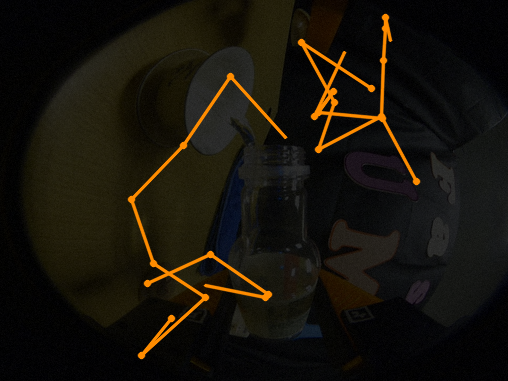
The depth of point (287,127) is 68.2cm.
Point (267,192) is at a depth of 9.0cm.
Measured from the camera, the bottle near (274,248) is 9.2cm away.
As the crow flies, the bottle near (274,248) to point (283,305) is 4.7cm.
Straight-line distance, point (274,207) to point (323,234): 49.8cm.
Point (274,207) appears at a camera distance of 9.2cm.
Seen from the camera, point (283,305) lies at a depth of 8.4cm.
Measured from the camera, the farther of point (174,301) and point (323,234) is point (323,234).
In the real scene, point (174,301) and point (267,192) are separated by 10.0cm, point to point.
